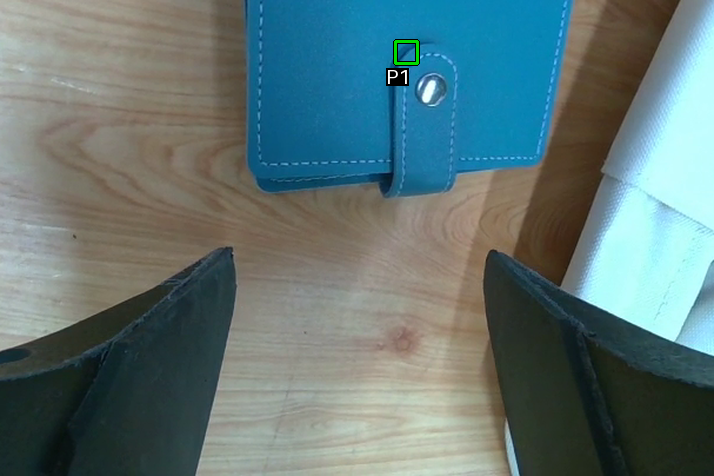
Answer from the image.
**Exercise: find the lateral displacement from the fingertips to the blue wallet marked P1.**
Right by 14 millimetres.

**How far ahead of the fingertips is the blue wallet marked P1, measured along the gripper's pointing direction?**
43 millimetres.

